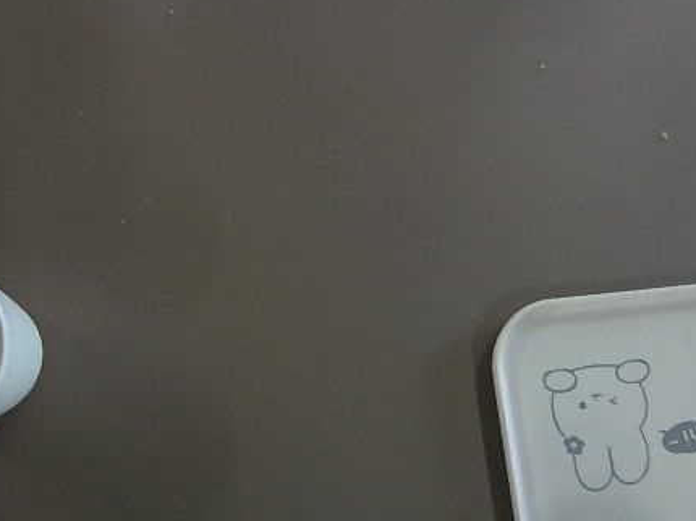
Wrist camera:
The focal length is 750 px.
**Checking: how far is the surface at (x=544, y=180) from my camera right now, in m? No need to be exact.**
0.41 metres

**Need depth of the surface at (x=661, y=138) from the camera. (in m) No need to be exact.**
0.42 metres

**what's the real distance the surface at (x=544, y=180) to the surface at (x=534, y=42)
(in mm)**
81 millimetres

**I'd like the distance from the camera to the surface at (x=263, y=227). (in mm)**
388 millimetres

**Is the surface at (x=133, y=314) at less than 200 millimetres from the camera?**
no

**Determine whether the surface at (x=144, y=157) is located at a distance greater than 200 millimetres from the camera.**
yes

